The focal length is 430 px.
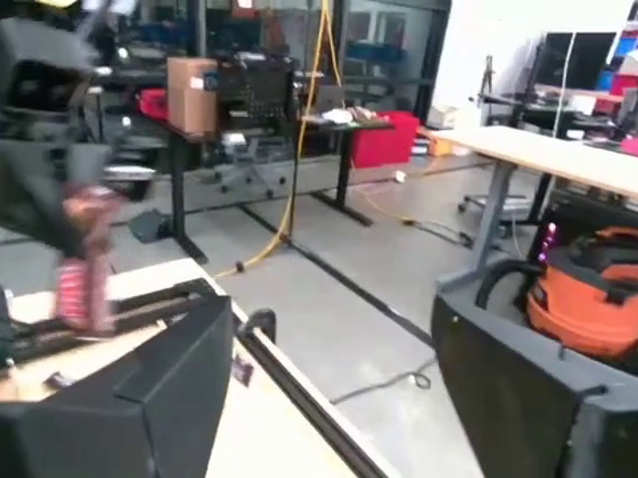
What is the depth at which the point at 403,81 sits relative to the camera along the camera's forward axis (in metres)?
4.926

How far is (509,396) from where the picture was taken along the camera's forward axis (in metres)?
0.075

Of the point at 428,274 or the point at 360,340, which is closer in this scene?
the point at 360,340

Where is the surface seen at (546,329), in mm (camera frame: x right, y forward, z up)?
(1108, 2137, -443)

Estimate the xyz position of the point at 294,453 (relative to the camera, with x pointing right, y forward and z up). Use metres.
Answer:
(-0.031, 0.528, -0.265)

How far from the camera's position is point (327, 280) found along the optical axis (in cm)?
255.8

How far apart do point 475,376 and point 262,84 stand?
2.463 meters

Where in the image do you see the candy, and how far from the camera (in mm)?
[84, 267], 248 mm

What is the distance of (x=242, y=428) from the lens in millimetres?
553

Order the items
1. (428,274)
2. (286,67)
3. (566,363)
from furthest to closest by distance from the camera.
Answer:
(428,274), (286,67), (566,363)

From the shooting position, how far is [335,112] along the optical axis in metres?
3.009

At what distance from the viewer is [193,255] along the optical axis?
2634mm

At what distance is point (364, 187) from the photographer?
4091 millimetres

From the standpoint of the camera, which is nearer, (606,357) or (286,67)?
(606,357)

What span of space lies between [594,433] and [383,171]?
4.585 meters

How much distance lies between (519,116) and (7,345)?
3.584 meters

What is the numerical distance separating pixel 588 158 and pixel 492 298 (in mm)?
864

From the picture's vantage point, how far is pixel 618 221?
209.8cm
